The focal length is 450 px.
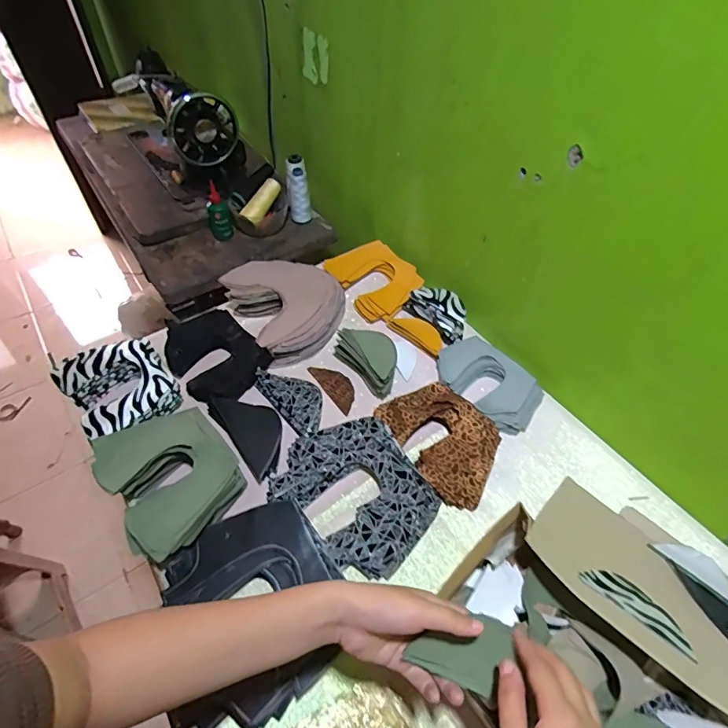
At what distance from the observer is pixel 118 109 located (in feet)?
4.027

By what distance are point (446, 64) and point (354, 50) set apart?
0.738 ft

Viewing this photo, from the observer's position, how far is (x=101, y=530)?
1.245m

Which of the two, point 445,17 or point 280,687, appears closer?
point 280,687

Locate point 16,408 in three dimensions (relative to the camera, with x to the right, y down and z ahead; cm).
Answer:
(-115.2, 14.7, 147.9)

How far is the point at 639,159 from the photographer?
46.9cm

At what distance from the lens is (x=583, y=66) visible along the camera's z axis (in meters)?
0.464

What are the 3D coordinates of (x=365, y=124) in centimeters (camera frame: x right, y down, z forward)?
(0.2, -43.3, 80.8)

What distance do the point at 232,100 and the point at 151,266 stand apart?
59.8 cm

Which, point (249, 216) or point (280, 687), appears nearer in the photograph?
point (280, 687)

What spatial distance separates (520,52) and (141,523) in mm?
696

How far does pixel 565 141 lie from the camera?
0.514 metres

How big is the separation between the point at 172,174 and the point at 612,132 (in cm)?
88.3

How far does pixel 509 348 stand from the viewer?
0.733 metres

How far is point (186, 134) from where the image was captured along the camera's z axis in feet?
2.826

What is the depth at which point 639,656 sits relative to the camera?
1.536 feet

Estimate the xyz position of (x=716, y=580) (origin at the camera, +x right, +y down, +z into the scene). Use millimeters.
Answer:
(415, 255, 526)

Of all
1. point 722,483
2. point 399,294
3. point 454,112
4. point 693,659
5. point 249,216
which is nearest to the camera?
point 693,659

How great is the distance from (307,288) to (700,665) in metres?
0.692

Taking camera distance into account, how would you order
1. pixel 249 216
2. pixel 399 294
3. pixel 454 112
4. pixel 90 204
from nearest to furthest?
pixel 454 112 → pixel 399 294 → pixel 249 216 → pixel 90 204

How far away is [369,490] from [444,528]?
0.361 ft

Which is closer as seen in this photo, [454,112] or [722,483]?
[722,483]

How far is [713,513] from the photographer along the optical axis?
0.561m
